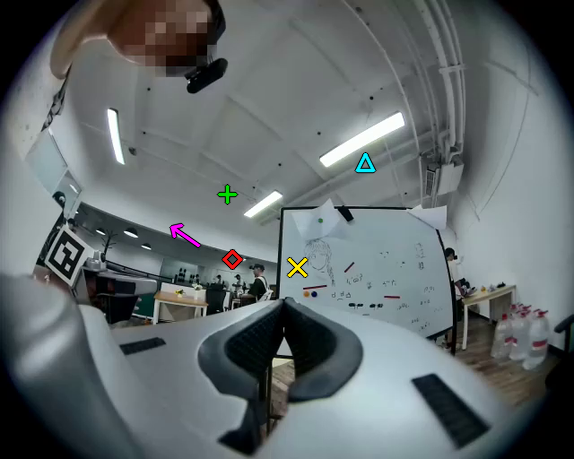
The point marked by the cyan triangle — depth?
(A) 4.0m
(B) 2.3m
(B) 2.3m
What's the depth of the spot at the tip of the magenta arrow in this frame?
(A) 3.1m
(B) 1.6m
(A) 3.1m
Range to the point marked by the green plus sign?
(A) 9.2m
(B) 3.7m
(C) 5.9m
(B) 3.7m
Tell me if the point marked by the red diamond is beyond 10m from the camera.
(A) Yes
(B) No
(B) No
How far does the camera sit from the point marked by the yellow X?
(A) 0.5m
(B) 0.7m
(B) 0.7m
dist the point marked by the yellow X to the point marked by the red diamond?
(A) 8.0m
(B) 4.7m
(B) 4.7m
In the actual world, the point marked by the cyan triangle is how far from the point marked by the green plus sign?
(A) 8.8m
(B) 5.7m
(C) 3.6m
(C) 3.6m
